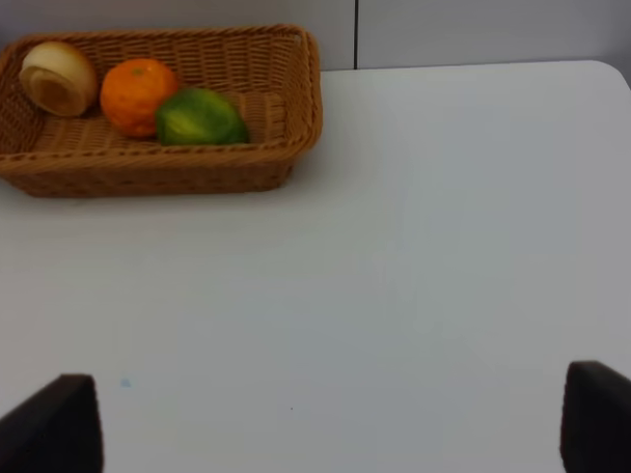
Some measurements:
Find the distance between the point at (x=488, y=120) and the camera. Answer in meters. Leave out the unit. 0.606
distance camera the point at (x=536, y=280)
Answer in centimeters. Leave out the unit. 47.1
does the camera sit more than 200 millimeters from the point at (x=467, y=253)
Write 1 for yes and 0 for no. 1
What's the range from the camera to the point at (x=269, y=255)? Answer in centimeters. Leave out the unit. 49.6
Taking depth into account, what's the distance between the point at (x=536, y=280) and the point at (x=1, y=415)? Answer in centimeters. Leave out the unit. 38.4
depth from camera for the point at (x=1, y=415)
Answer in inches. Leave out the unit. 16.1
